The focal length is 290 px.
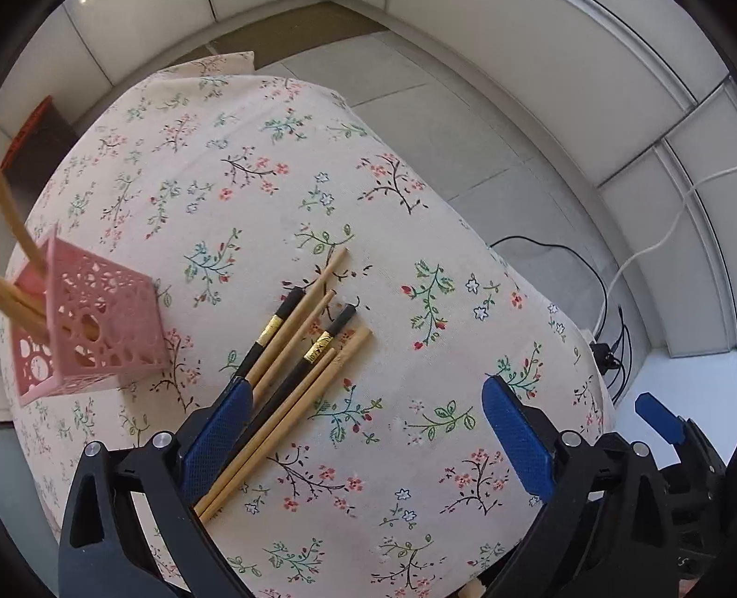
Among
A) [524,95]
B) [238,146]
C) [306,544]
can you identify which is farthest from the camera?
[524,95]

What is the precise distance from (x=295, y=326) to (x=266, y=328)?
0.019 meters

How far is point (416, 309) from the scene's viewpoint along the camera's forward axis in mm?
175

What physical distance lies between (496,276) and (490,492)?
0.152 meters

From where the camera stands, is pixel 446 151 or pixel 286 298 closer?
pixel 286 298

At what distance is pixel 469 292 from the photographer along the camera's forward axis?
0.178 m

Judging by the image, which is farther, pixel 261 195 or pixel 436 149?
pixel 436 149

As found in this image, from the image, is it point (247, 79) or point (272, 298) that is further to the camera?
point (247, 79)

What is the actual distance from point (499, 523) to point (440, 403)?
11.7cm

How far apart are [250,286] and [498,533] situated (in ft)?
0.839

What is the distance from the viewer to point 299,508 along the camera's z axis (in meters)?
0.147

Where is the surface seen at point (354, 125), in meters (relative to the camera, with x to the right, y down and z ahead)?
(-0.012, -0.141, 0.203)

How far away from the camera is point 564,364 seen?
0.561 feet

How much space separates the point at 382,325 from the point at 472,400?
7.5 centimetres

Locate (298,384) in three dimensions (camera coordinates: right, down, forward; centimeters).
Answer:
(-4.1, 5.0, 16.1)

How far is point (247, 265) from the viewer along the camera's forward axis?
17.5 centimetres

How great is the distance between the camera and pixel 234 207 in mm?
182

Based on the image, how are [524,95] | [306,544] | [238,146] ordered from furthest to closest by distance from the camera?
1. [524,95]
2. [238,146]
3. [306,544]

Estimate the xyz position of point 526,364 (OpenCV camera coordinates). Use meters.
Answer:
(0.107, 0.044, 0.170)

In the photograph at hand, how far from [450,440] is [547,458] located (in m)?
0.109

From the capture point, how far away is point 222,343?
0.542 ft

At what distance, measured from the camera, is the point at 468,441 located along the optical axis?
0.526 ft

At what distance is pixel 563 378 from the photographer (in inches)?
6.65
